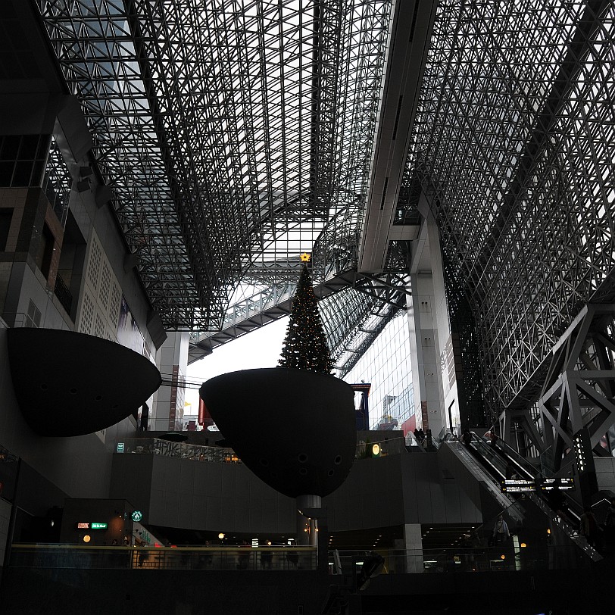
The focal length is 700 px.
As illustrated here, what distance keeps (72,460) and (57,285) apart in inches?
279

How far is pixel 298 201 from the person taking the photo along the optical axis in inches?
2201

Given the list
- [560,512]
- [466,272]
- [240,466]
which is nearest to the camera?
[560,512]

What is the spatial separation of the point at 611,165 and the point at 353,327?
52.0m

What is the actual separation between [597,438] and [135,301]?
27393mm

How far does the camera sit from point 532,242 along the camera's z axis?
34250 mm

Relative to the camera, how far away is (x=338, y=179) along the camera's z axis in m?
50.8

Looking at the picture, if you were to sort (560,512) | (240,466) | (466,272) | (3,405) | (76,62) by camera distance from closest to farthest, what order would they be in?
(560,512) < (3,405) < (76,62) < (240,466) < (466,272)

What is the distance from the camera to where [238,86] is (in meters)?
35.2

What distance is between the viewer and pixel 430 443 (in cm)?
3322

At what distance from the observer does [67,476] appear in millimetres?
27375

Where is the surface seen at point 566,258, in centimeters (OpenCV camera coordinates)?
(1138, -214, 3053)

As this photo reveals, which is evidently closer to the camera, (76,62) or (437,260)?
(76,62)

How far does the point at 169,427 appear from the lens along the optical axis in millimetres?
43000

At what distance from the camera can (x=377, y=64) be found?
34.2 metres

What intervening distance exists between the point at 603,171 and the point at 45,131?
21.0 metres

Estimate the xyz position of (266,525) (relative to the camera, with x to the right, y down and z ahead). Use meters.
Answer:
(-1.97, 10.38, 33.19)

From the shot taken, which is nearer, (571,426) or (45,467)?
(45,467)

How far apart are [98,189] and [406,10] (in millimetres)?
16154

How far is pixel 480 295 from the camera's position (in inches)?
1705

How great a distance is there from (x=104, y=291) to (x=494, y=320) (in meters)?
22.1

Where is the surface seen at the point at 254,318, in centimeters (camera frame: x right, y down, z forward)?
(-530, 109, 6912)

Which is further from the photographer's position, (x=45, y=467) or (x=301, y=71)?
(x=301, y=71)
